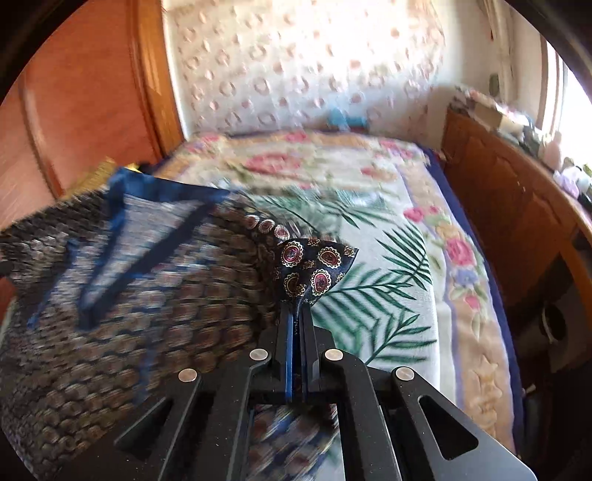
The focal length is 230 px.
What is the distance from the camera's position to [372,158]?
93.8 centimetres

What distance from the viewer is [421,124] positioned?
4.750 feet

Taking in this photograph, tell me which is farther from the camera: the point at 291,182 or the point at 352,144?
the point at 352,144

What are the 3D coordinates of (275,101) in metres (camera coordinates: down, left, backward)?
(-1.263, 0.180, -1.598)

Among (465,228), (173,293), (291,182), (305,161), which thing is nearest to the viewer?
(173,293)

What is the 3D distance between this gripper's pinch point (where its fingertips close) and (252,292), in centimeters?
4.5

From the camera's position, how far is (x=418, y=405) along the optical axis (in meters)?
0.048

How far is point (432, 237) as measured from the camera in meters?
0.571

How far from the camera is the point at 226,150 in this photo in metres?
1.100

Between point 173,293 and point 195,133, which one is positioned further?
point 195,133

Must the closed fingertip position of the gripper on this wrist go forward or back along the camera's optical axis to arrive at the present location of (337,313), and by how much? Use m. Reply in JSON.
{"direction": "forward", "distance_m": 0.027}

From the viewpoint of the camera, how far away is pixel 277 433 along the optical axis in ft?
0.307

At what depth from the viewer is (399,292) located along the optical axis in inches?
6.37

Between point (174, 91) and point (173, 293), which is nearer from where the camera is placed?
point (173, 293)

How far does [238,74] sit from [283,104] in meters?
0.493

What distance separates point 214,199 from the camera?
0.227 metres

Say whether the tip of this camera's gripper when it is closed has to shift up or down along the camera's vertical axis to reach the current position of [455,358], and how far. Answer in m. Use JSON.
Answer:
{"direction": "down", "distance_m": 0.174}

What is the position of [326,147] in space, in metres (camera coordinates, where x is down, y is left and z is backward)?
(-0.515, -0.147, -1.028)

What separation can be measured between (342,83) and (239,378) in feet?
6.404

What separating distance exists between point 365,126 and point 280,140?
0.806m

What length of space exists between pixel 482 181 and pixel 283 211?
4.759 ft

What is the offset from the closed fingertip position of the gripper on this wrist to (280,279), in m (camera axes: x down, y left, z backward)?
(-0.020, 0.011, -0.005)

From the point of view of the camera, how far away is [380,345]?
0.136 m

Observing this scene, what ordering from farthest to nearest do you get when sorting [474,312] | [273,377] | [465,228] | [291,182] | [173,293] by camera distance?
[291,182] > [465,228] > [474,312] > [173,293] > [273,377]

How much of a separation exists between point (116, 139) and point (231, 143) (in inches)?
26.10

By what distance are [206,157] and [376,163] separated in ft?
2.777

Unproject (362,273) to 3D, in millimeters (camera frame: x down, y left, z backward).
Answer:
(17, -53, -176)
